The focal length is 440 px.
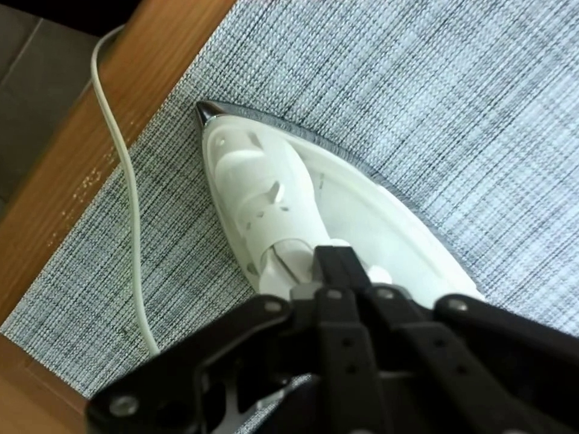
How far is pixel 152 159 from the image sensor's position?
296 mm

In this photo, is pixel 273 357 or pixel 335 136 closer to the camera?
pixel 273 357

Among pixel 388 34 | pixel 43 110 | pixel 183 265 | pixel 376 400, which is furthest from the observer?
pixel 43 110

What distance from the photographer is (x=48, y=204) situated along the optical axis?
1.000 ft

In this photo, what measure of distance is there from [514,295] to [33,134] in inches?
36.84

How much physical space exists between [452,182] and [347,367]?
22.9cm

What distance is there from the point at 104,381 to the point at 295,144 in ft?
0.819

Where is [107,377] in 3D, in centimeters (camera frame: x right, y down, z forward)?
(-14.6, 12.8, 34.4)

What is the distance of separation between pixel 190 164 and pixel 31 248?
139 millimetres

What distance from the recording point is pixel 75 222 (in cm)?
31.0

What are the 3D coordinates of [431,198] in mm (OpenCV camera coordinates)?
(92, -12, 296)

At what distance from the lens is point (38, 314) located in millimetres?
331

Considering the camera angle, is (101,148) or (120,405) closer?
(120,405)

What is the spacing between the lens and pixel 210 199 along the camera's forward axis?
303 millimetres

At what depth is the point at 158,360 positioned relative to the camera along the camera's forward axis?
3.81 inches

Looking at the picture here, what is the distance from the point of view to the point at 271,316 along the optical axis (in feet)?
0.377

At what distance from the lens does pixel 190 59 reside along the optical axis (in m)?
0.279

